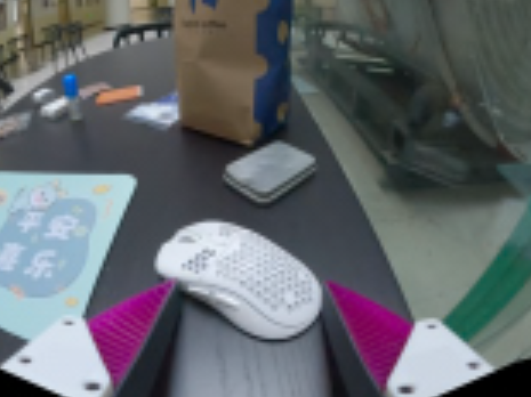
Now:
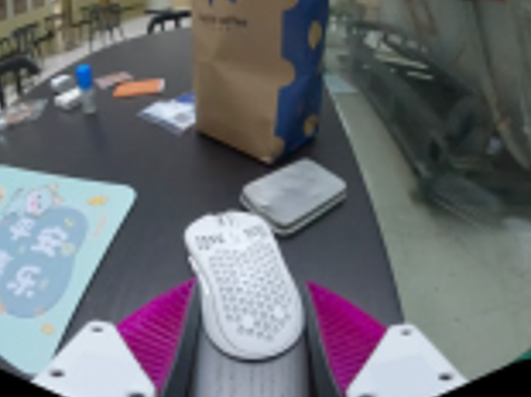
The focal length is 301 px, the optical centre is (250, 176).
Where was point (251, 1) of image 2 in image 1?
[229, 7]
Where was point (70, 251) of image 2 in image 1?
[83, 233]
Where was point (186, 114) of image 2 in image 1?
[169, 113]
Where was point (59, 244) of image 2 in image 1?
[72, 229]
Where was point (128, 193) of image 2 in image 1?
[129, 180]
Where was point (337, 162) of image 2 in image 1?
[306, 143]
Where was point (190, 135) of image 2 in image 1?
[175, 130]
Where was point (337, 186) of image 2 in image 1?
[307, 160]
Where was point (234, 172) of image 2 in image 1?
[218, 156]
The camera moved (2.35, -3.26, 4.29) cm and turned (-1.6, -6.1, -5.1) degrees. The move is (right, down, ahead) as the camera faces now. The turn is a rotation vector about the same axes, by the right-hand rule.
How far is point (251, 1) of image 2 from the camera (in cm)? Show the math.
Same point in image 1: (229, 7)
Lens distortion: too large to triangulate
Depth by eye: about 24.6 cm
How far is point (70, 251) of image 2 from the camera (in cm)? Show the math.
Same point in image 1: (83, 233)
Lens distortion: too large to triangulate
Depth by eye: about 22.1 cm
